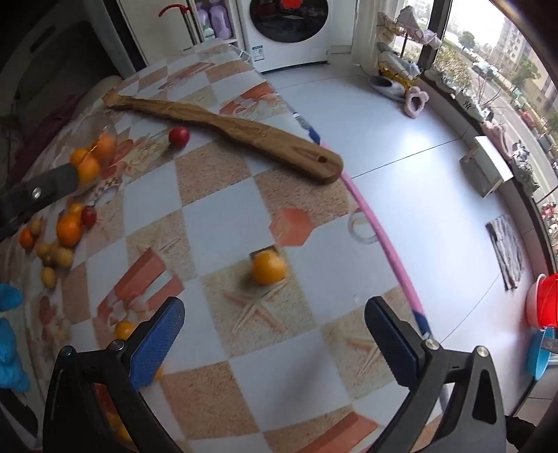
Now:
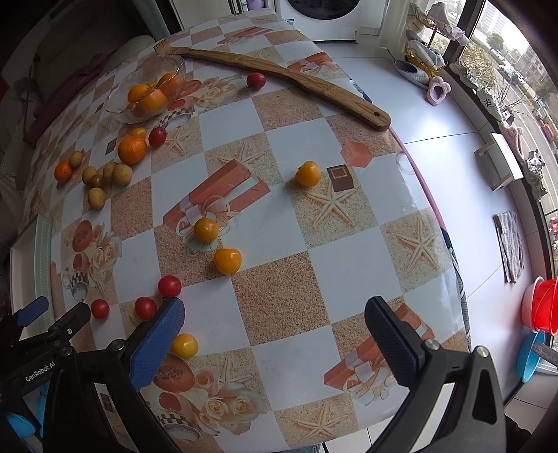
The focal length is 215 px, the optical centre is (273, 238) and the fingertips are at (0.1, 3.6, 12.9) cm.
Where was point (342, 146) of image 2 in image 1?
[272, 218]
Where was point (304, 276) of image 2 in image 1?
[227, 386]
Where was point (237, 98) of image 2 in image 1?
[161, 161]
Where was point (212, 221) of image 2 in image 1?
[130, 325]
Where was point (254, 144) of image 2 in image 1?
[169, 227]
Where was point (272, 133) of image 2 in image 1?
[189, 210]
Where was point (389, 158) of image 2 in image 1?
[337, 225]
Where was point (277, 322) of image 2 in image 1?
[206, 424]
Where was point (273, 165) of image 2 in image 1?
[188, 255]
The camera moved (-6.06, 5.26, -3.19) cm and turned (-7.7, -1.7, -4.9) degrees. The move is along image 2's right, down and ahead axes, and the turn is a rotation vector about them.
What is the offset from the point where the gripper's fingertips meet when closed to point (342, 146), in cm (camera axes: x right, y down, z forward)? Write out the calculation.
In image 1: (272, 218)
Lens distortion: too large to triangulate
Depth by eye ≈ 18.6 cm
Right of the camera ≈ 6.6 cm
Down from the camera ≈ -8.8 cm
From the fingertips = (right, down, depth) − fingertips = (6.6, -8.8, 18.6) − (0.1, 3.6, 12.9) = (6.5, -12.4, 5.7) cm
Would closing now pinch that exact spot? no
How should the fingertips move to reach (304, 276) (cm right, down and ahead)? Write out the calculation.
In image 1: (227, 386)
Lens distortion: too large to triangulate
Depth by eye ≈ 16.5 cm
Right of the camera = (x − centre x) × depth ÷ focal length = (304 − 273) × 16.5 ÷ 215 = 2.4 cm
Down from the camera = (y − centre y) × depth ÷ focal length = (276 − 238) × 16.5 ÷ 215 = 2.9 cm
From the fingertips = (right, down, depth) − fingertips = (2.4, 2.9, 16.5) − (0.1, 3.6, 12.9) = (2.3, -0.7, 3.6) cm
Would closing now pinch that exact spot? no
